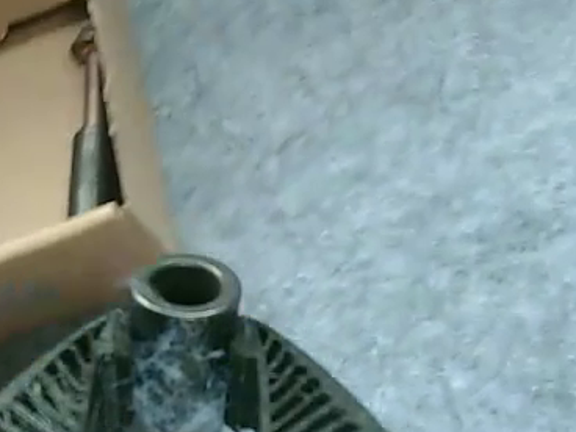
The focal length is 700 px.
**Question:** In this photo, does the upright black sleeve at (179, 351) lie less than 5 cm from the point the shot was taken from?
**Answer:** no

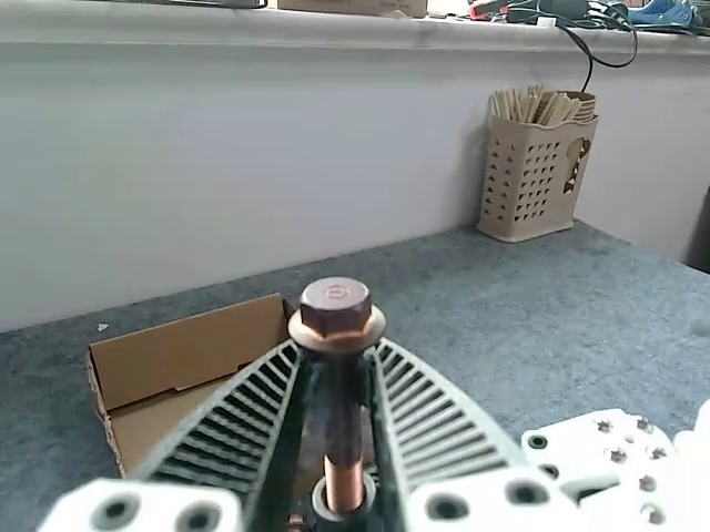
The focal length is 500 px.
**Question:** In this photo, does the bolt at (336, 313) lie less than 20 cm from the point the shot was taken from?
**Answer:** yes

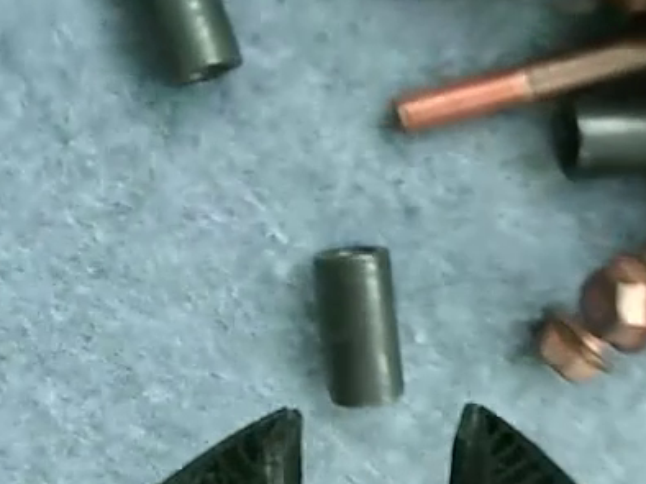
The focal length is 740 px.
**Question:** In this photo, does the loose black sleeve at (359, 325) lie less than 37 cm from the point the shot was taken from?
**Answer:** yes

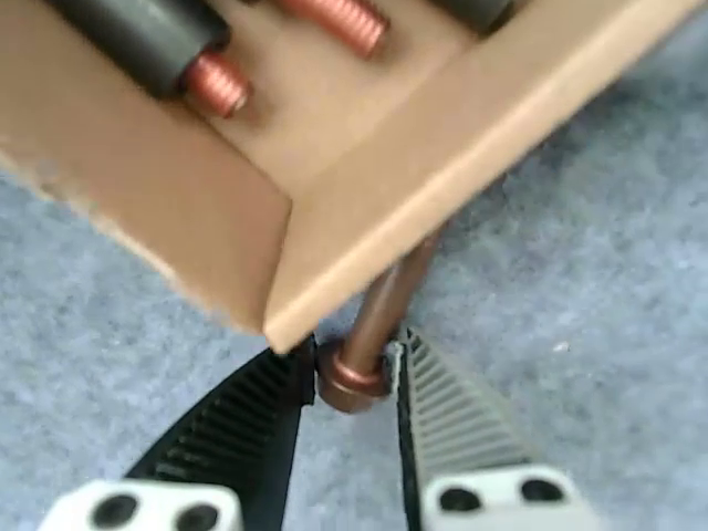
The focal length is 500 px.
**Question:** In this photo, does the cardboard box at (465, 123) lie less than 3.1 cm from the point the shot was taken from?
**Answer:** no

